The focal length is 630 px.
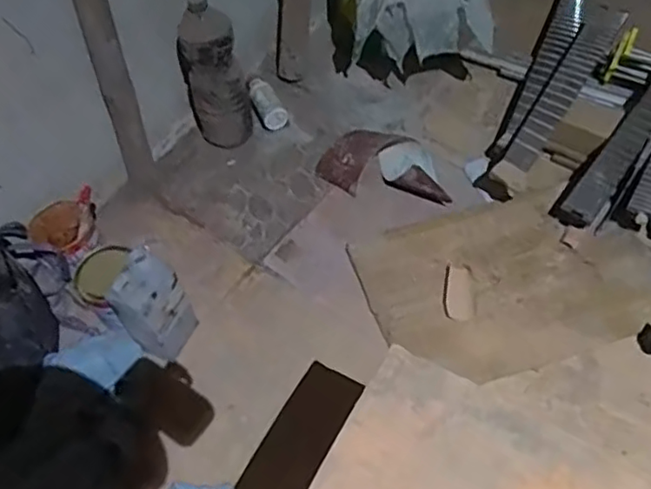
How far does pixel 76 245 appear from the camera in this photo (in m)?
1.068

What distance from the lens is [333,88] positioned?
135.7 cm

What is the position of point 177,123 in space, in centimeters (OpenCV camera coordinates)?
(-29.0, -23.6, 124.7)

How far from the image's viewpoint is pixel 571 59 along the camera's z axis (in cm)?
125.3

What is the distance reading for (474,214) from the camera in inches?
45.10

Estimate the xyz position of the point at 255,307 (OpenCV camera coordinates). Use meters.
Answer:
(-0.120, 0.107, 1.079)

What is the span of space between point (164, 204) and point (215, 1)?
1.291ft

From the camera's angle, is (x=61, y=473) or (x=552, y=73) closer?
(x=61, y=473)

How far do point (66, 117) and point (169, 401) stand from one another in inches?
20.24

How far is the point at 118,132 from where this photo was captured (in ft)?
3.846

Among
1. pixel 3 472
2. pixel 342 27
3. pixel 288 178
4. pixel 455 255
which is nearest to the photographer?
pixel 3 472

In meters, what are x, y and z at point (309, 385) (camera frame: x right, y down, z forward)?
(-0.025, 0.222, 0.999)

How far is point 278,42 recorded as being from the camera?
135.1cm

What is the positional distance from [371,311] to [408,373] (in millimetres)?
482

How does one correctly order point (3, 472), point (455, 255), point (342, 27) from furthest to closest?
point (342, 27) > point (455, 255) > point (3, 472)

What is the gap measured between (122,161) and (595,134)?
887 millimetres

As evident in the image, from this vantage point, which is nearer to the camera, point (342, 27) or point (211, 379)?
point (211, 379)

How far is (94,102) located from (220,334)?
0.459 meters

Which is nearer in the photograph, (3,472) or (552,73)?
(3,472)

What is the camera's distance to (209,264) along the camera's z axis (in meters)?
1.134

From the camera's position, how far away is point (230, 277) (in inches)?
43.83

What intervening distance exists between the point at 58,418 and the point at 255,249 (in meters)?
0.419

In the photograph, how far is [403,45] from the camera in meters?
1.203
